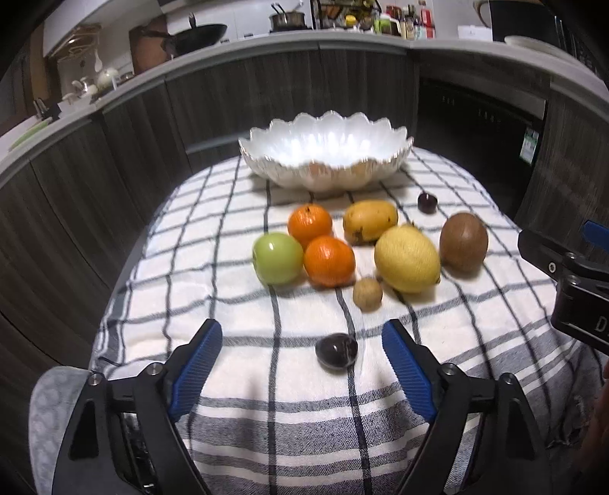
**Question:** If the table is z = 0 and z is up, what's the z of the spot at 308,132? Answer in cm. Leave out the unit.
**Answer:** 4

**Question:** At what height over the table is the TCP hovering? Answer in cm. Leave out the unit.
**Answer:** 5

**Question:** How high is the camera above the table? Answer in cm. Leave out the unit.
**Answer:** 17

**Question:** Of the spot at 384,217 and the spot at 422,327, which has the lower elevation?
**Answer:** spot at 422,327

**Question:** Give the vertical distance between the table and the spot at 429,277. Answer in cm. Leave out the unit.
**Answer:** 3

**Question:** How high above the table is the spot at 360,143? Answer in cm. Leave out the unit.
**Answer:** 2

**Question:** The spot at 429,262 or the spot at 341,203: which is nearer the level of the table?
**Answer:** spot at 341,203

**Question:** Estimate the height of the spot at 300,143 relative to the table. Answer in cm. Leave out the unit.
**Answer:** 2

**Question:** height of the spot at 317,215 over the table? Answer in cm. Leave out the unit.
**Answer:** 3

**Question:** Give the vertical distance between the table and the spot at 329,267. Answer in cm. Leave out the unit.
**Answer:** 3

